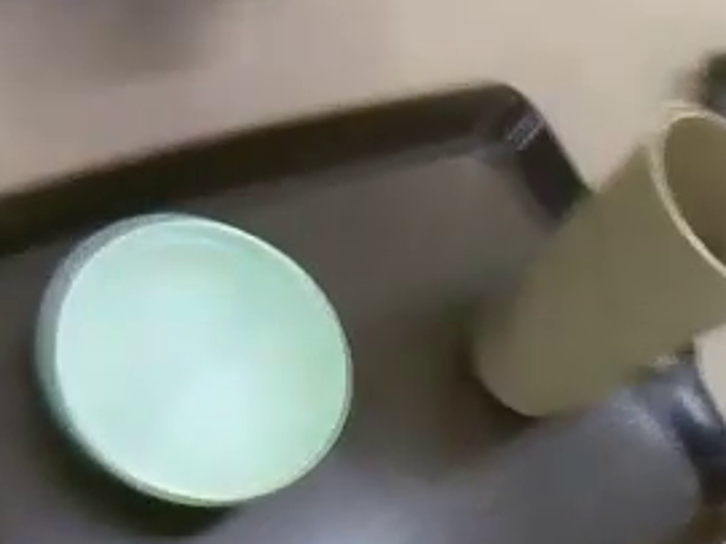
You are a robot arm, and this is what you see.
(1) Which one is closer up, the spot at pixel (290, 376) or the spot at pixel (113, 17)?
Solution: the spot at pixel (290, 376)
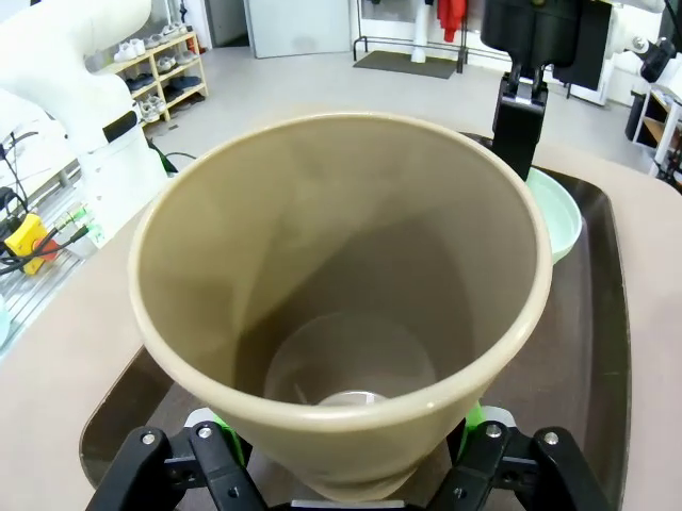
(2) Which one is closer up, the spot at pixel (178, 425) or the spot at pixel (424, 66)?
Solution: the spot at pixel (178, 425)
